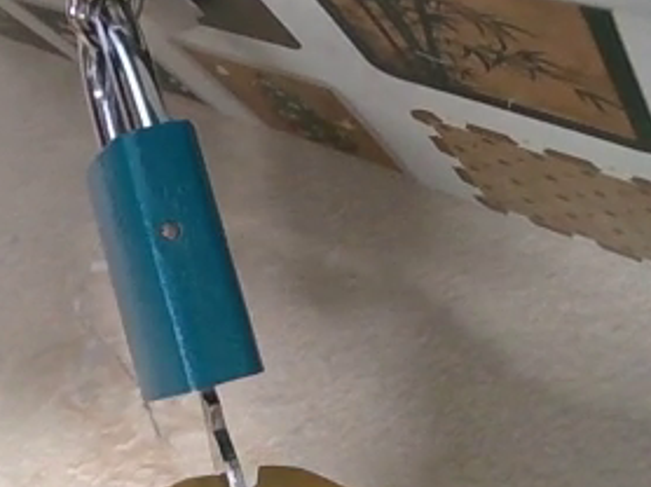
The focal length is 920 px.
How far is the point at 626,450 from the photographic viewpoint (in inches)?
4.15

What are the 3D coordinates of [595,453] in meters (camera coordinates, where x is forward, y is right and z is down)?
(0.107, 0.030, 0.023)

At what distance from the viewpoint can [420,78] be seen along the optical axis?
0.085 m

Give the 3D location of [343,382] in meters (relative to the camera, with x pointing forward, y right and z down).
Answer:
(0.122, 0.002, 0.018)

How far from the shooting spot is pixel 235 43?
102 mm

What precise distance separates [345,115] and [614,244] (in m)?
0.034

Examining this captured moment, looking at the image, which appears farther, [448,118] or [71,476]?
[71,476]

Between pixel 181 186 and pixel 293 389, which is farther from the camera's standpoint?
pixel 293 389

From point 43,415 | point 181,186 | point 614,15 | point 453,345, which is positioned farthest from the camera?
point 43,415

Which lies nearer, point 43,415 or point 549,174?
point 549,174

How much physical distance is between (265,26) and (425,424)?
5.3 centimetres

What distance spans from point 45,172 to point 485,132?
96 mm

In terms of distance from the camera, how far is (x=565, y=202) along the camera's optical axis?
10.2 centimetres

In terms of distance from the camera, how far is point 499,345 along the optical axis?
0.115m

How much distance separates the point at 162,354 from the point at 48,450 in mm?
69

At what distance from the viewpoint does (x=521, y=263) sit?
0.117 metres

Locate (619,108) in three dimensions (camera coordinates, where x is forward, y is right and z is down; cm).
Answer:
(6.9, 2.1, -1.0)

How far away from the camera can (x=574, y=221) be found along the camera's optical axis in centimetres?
10.8

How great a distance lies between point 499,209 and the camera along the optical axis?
119mm

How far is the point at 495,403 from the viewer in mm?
113

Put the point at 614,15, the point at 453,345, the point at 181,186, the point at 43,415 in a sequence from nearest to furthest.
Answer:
the point at 614,15, the point at 181,186, the point at 453,345, the point at 43,415

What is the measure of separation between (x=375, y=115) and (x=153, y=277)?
0.119 feet

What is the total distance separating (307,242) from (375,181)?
0.042 ft
